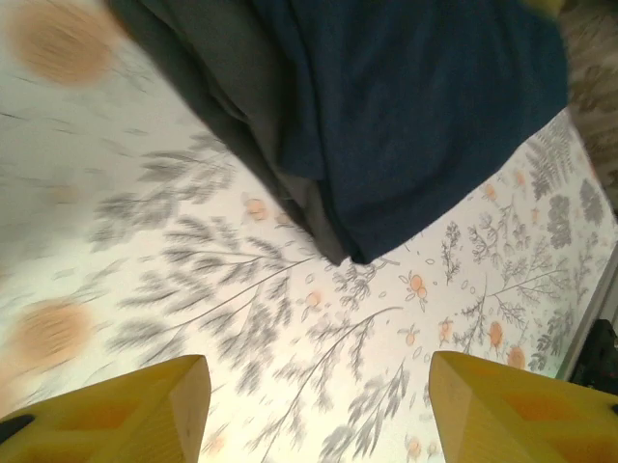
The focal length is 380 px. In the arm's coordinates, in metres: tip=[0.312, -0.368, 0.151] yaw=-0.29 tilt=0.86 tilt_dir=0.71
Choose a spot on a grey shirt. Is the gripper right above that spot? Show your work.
Grey shirt: at (246, 87)
Spot straight below the gripper: (193, 346)
Offset right in the image ≈ 0.007 m
Offset up in the image ≈ 0.128 m
Image right, in the arm's axes = (cos(yaw), sin(yaw)) = (cos(-0.29), sin(-0.29)) = (0.958, -0.286)
Image up, in the arm's axes = (-sin(yaw), cos(yaw)) = (0.286, 0.958)
Move = offset right × image right + offset up × image up = 0.007 × (0.958, -0.286) + 0.128 × (0.286, 0.958) = (0.043, 0.121) m
Target = tip + move = (0.312, -0.368) + (0.043, 0.121) = (0.355, -0.247) m
Distance to move = √(0.043² + 0.121²) = 0.128 m
Lined up (within 0.02 m)? 0.128 ≥ 0.02, so no
